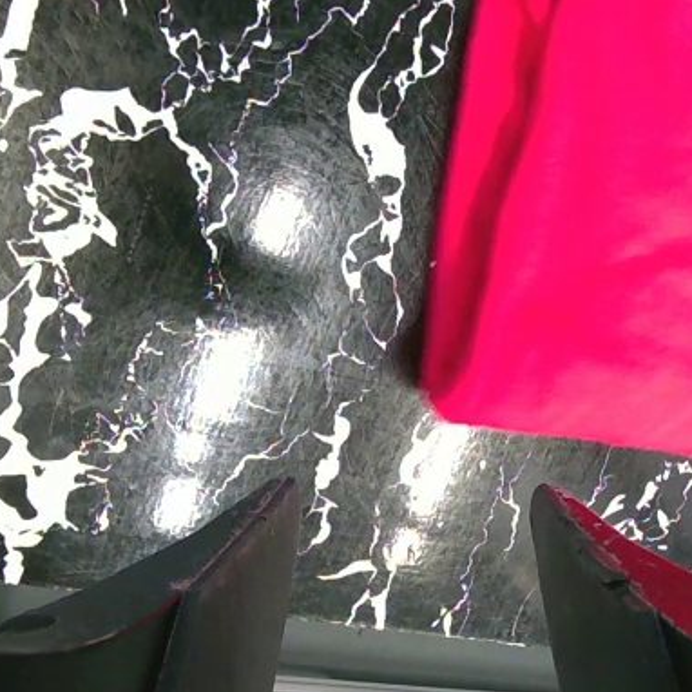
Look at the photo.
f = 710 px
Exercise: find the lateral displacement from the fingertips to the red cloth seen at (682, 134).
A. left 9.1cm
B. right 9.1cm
B

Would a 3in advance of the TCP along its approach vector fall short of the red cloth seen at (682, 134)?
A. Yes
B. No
A

